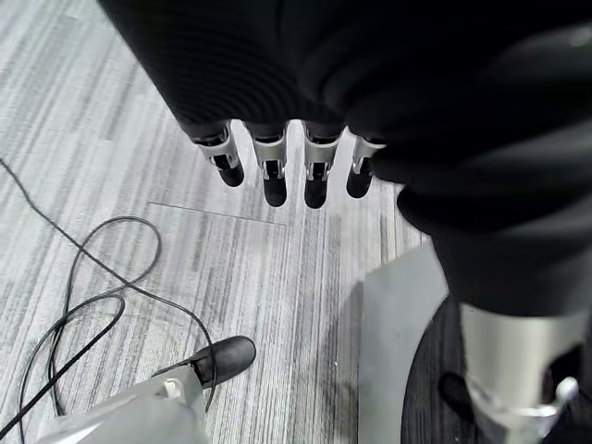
Question: Estimate the depth separation of the surface at column 107, row 159 relative to the surface at column 351, row 127. Roughly is fine. Reply in plain English.
Answer: The range offset of the surface at column 107, row 159 beyond the surface at column 351, row 127 is 53 cm.

Question: What distance is the surface at column 198, row 194 from the camera at? Roughly is fine. Reply in plain English.
Answer: The picture puts the surface at column 198, row 194 at a depth of 61 cm.

Question: What's farther from the viewpoint: the surface at column 355, row 391 or the surface at column 70, row 30? Reply in plain English.
Answer: From the camera's viewpoint, the farther of the surface at column 355, row 391 and the surface at column 70, row 30 is the surface at column 70, row 30.

Question: Estimate how far from the lens the surface at column 62, row 73 is. Roughly is fine. Reply in plain English.
Answer: From the viewpoint of this photo, the surface at column 62, row 73 is 63 cm away.

Question: Work out how far the surface at column 414, row 223 is from the camera's viewpoint. Roughly is fine. Reply in plain English.
Answer: The surface at column 414, row 223 lies at roughly 7 cm from the camera.

